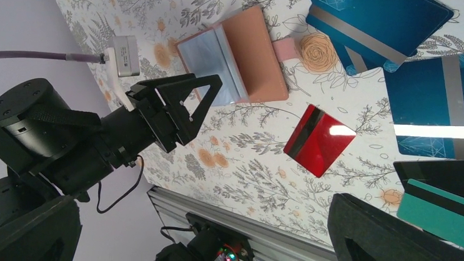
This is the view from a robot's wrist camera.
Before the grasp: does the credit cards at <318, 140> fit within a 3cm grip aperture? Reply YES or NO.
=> NO
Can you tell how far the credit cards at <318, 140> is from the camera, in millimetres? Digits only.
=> 296
